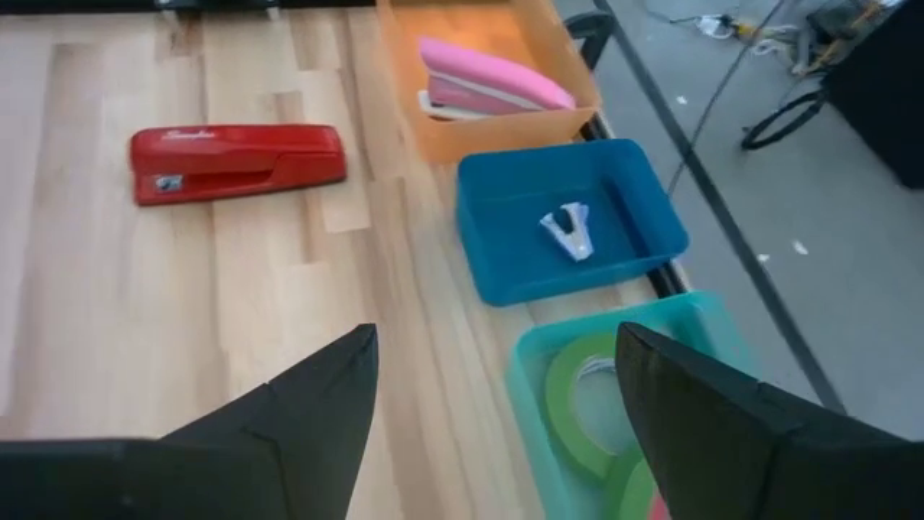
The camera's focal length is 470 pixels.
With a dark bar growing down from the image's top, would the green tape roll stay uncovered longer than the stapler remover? yes
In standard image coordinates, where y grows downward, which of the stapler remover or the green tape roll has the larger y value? the green tape roll
